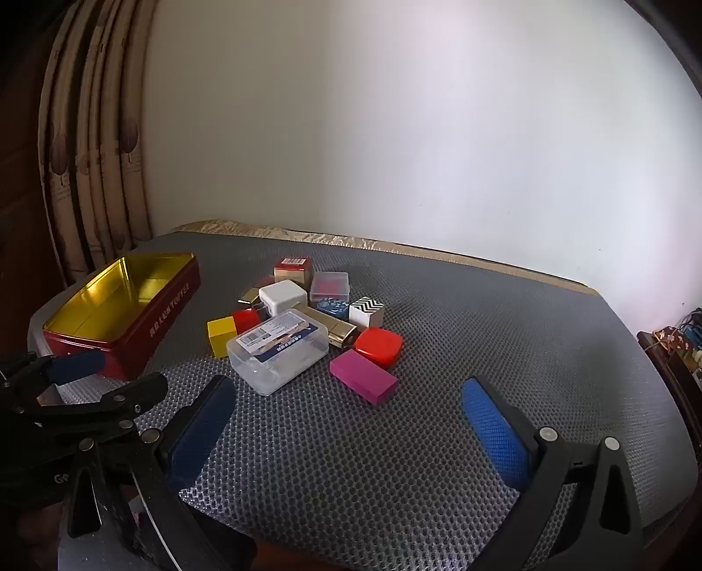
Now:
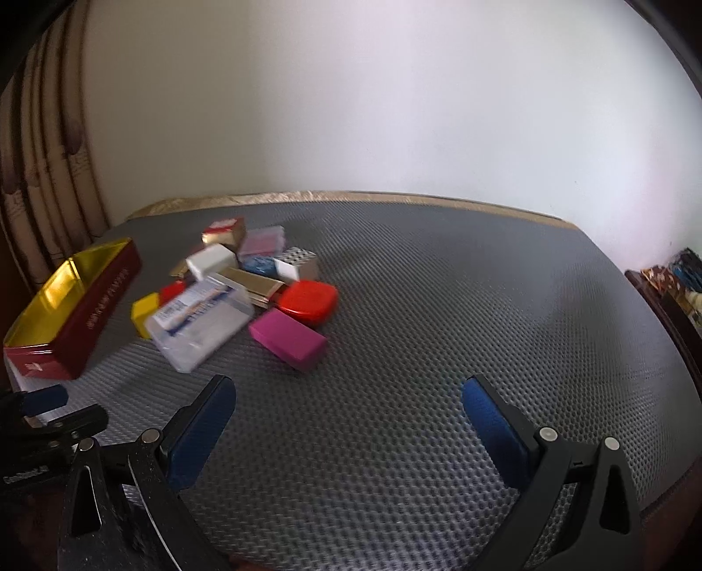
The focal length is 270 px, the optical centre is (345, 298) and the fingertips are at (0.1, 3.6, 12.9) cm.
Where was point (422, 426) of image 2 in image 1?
[474, 458]
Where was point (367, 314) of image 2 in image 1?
[425, 361]
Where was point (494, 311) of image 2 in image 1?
[525, 364]
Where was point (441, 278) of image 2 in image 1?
[484, 335]
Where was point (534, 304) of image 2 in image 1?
[557, 360]
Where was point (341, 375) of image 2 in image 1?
[408, 411]
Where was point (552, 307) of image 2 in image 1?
[571, 364]
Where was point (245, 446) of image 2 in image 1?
[327, 464]
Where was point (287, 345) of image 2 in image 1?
[365, 383]
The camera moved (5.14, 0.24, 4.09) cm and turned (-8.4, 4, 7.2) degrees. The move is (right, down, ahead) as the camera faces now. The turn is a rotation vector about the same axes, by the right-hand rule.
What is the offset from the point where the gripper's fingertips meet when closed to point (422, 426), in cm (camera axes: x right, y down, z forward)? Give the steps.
In image 1: (474, 458)
Lens distortion: too large to triangulate
Depth by eye ≈ 15.0 cm
Right of the camera ≈ 4.8 cm
Down from the camera ≈ 8.0 cm
Offset = (right, down, depth) − fingertips = (4.8, 8.0, 15.0) − (0.1, 3.6, 12.9) = (4.7, 4.4, 2.1) cm
If I closed now, would that point be between the fingertips? no
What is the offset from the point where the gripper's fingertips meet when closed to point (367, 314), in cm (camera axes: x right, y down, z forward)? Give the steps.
In image 1: (425, 361)
Lens distortion: too large to triangulate
Depth by eye ≈ 23.9 cm
Right of the camera = (x − centre x) × depth / focal length = (367 − 345) × 23.9 / 270 = 1.9 cm
Down from the camera = (y − centre y) × depth / focal length = (314 − 298) × 23.9 / 270 = 1.4 cm
Offset = (right, down, depth) − fingertips = (1.9, 1.4, 23.9) − (0.1, 3.6, 12.9) = (1.8, -2.2, 11.0) cm
If I closed now, would that point be between the fingertips? no
